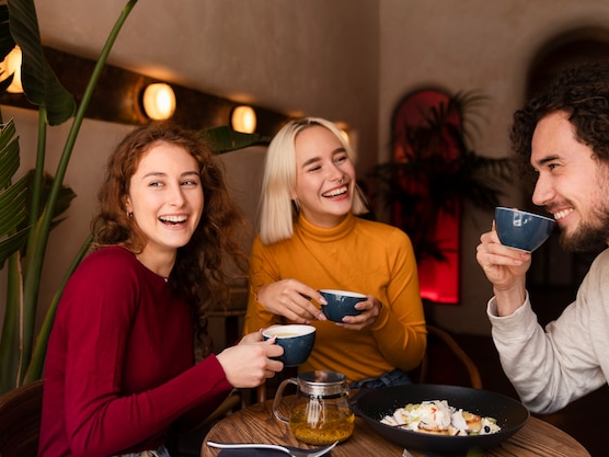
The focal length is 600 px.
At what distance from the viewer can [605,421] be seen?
3.81 m

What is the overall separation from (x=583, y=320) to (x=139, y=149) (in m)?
1.25

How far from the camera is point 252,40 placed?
3915 mm

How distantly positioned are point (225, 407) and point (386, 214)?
4.21 metres

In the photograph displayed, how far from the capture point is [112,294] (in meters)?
1.36

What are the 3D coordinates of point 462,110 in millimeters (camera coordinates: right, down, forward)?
(1560, -1166, 5892)

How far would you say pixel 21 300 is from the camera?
1.92 meters

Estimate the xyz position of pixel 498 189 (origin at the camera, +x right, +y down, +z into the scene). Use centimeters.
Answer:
(188, -38, 579)

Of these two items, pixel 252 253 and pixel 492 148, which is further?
pixel 492 148

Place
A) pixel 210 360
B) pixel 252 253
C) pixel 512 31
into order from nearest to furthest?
pixel 210 360
pixel 252 253
pixel 512 31

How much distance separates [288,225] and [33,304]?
878mm

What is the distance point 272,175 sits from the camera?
2.17 metres

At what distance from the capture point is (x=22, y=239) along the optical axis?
1600 mm

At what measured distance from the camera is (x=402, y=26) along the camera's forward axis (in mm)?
6244

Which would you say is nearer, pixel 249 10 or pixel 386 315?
pixel 386 315

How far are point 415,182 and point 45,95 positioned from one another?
14.9 feet

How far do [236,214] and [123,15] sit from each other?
73 cm

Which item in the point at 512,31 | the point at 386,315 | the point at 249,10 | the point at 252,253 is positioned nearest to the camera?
the point at 386,315

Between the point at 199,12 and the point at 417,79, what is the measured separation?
3.35 metres

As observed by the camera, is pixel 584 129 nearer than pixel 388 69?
Yes

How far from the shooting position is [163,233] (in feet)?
5.04

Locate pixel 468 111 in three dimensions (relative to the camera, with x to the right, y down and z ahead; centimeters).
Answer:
(162, -116, 591)

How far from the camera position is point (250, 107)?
387cm
